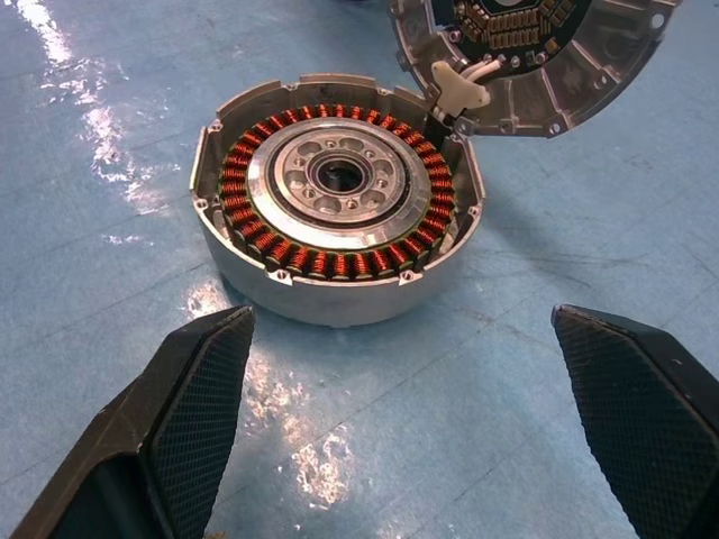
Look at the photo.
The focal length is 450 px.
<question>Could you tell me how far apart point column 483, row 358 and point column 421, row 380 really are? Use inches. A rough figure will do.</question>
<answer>Best guess: 1 inch.</answer>
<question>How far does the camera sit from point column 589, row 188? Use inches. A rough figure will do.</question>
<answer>8 inches, roughly.</answer>
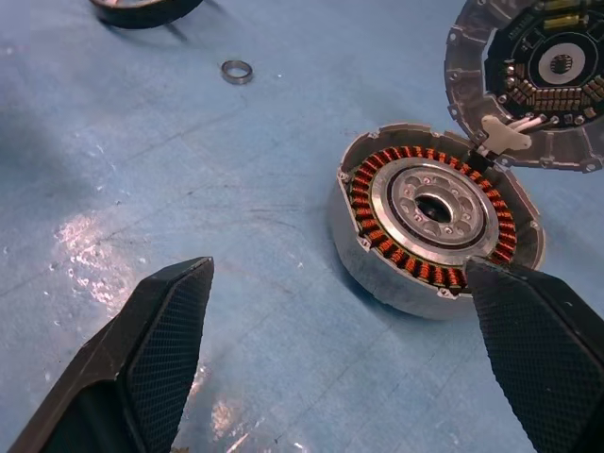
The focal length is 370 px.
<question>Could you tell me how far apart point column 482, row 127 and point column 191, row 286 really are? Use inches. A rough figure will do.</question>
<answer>Best guess: 6 inches.</answer>
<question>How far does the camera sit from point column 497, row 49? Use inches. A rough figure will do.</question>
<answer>6 inches, roughly.</answer>
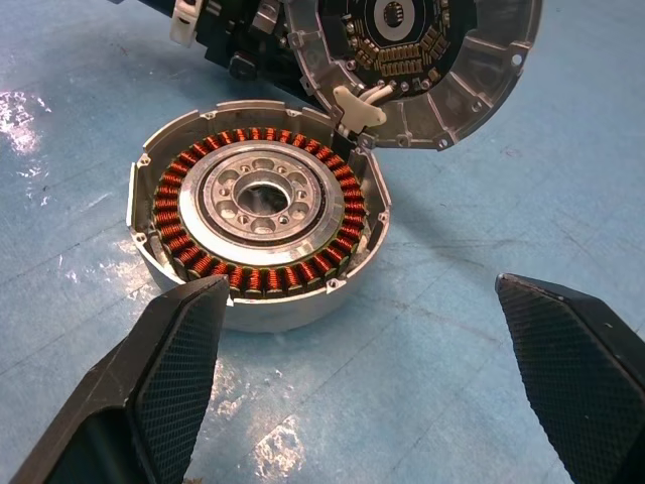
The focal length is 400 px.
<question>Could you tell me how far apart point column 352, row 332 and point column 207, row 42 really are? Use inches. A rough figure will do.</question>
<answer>Best guess: 6 inches.</answer>
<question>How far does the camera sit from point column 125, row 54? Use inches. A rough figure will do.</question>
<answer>9 inches, roughly.</answer>
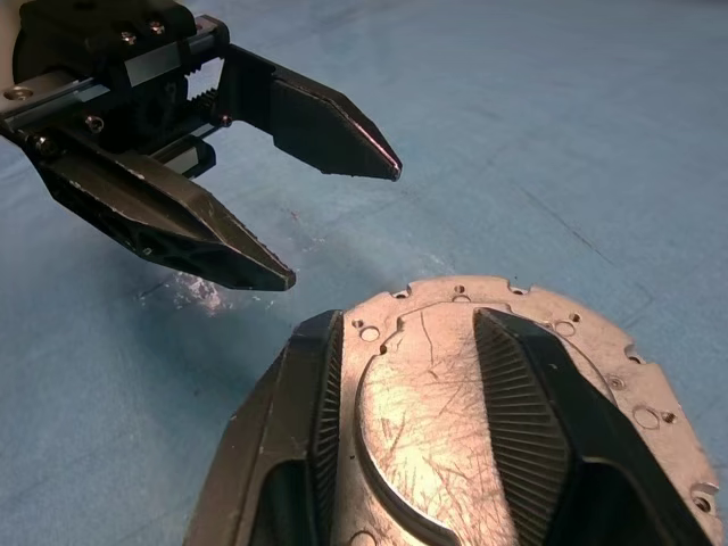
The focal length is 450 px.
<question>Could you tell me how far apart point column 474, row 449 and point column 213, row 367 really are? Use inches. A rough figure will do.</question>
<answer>Best guess: 4 inches.</answer>
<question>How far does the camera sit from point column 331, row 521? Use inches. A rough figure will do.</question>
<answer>3 inches, roughly.</answer>
